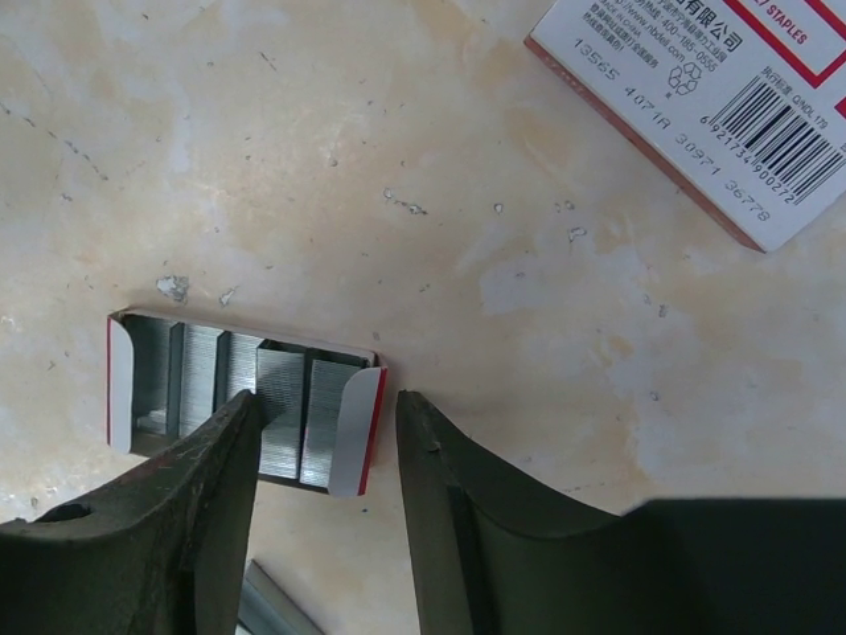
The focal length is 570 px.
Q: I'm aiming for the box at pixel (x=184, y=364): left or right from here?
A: Hmm, left.
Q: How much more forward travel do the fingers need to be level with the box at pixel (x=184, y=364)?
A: It's 8 millimetres.
